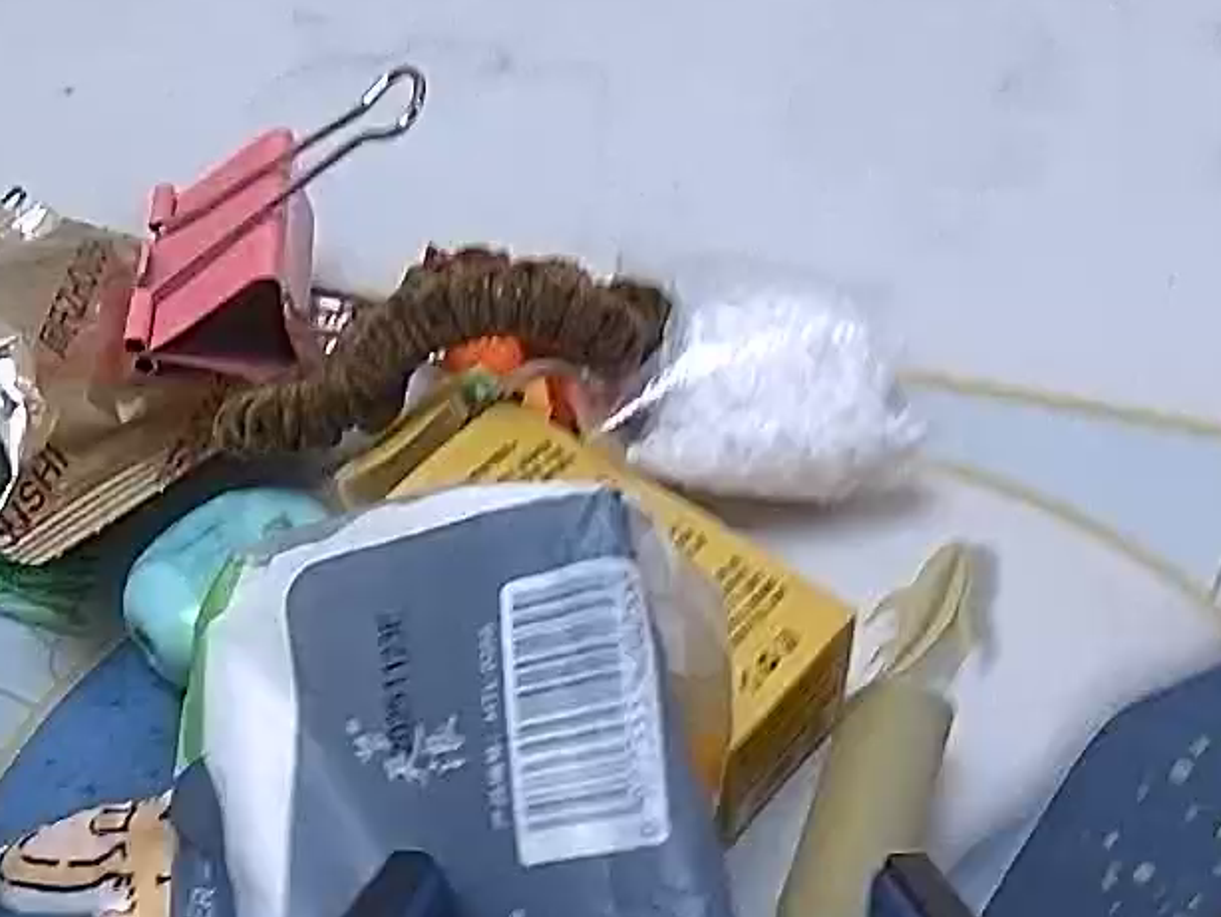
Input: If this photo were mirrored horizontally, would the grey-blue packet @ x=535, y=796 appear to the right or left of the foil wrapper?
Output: left
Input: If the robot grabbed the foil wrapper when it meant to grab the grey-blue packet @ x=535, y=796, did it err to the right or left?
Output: left
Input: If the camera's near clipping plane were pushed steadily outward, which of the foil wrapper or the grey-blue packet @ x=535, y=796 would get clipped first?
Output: the grey-blue packet
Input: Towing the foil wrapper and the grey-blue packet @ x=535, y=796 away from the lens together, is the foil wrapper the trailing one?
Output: no
